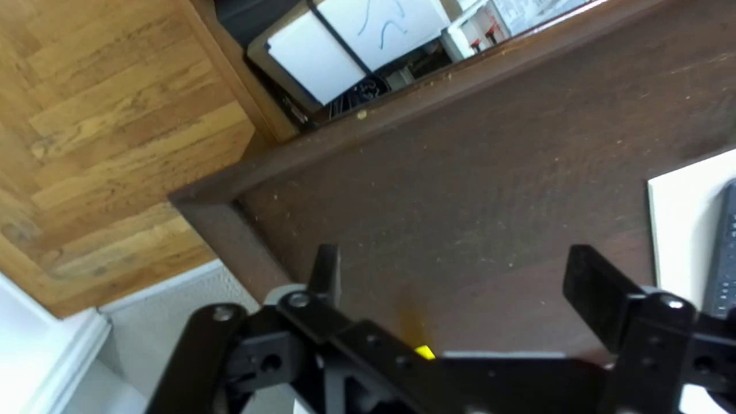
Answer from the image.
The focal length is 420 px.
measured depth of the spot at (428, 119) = 31.7 centimetres
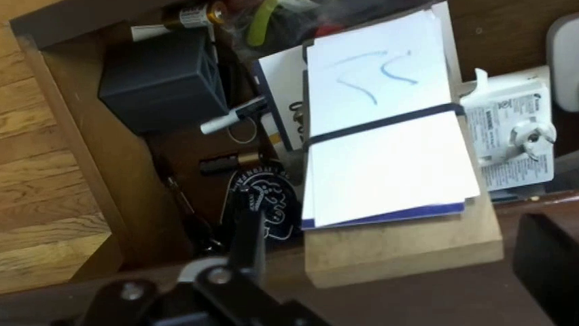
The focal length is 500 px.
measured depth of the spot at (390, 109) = 24.9 centimetres
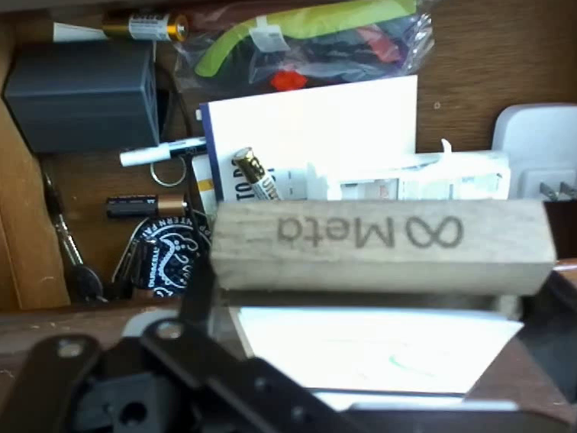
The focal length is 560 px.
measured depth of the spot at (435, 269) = 13.2 centimetres
